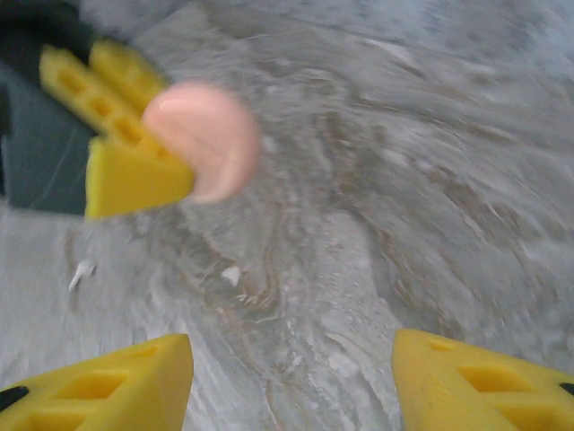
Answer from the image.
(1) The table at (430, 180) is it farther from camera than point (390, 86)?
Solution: No
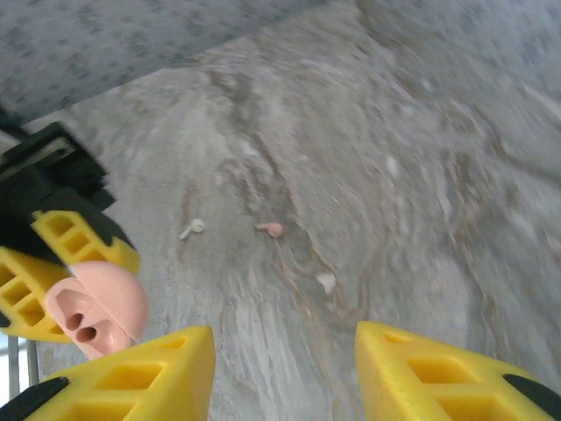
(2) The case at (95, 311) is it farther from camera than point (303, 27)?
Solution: No
